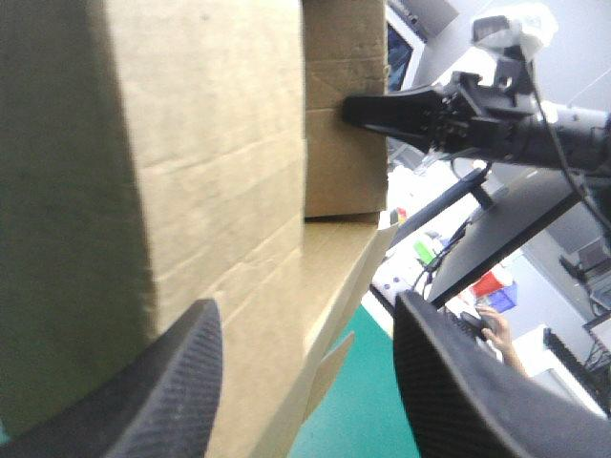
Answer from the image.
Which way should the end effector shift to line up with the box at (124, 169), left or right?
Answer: Left, as far as I can tell.
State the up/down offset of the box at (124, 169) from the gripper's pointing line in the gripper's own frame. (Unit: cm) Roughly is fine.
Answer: Shift 4 cm up to line up.
